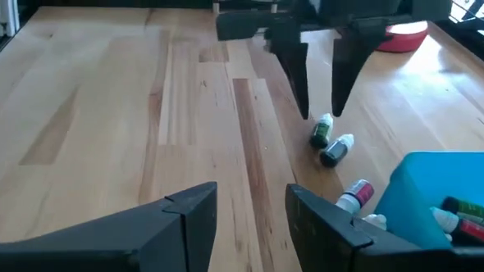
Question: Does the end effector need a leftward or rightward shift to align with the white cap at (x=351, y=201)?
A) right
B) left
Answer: A)

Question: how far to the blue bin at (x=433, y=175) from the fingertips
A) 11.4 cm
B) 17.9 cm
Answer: B)

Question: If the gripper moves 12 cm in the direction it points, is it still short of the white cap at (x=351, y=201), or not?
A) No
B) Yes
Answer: A)

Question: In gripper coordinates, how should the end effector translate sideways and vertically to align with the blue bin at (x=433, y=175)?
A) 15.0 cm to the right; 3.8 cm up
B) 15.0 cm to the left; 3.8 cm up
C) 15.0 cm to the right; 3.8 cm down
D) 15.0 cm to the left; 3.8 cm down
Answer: C)

